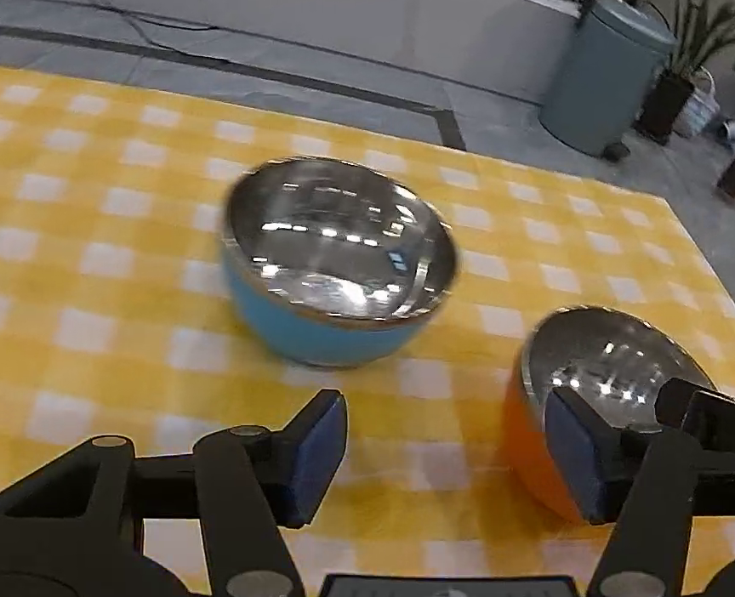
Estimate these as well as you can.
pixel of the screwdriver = Not in this picture.
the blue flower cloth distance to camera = Not in view.
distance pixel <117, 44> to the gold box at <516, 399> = Gold box not found.
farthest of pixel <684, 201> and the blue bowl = Pixel <684, 201>.
